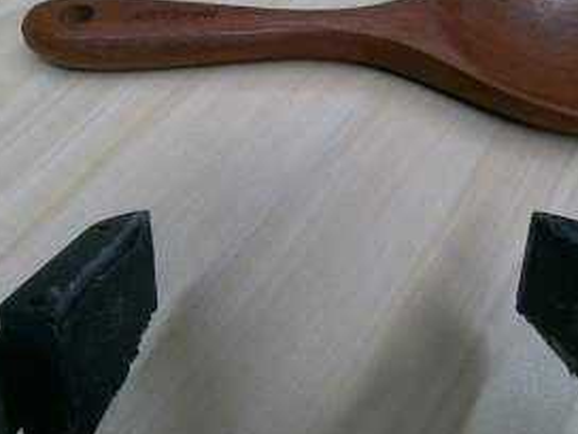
Query: What's the range from the camera to the reddish-brown wooden rice spoon at (400,37)? I need it in centimetres.
Result: About 13.4 cm.
Query: Order the spot at pixel (285,105) and the spot at pixel (298,356) by distance to the camera: which is closest?
Result: The spot at pixel (298,356).
Query: What's the camera's distance to the spot at pixel (90,245)? I need it in centimetres.
Result: About 7.7 cm.
Query: Report the depth value at the spot at pixel (162,45). I need it in centimetres.
Result: About 13.5 cm.
Query: which one is more distant the spot at pixel (256,409) or the spot at pixel (511,198)
Result: The spot at pixel (511,198).
Query: Distance between the reddish-brown wooden rice spoon at (400,37) and the spot at pixel (298,356) please
I need it in centimetres.
Result: About 9.5 cm.
Query: Is the gap between the camera and the spot at pixel (498,328) smaller than 20 cm?
Result: Yes.
